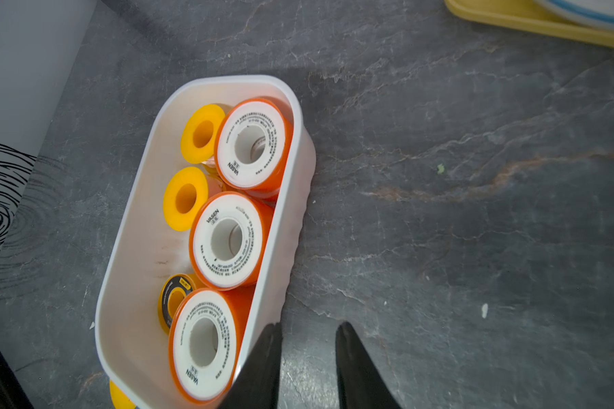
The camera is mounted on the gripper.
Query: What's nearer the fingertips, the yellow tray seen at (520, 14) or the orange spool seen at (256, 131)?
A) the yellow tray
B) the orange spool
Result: B
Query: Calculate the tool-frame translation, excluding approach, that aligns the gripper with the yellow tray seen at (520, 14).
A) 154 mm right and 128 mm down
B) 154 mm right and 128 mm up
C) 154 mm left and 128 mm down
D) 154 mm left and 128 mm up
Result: B
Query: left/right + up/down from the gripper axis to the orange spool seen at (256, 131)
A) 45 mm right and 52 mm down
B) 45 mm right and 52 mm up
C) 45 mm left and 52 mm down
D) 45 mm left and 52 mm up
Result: D
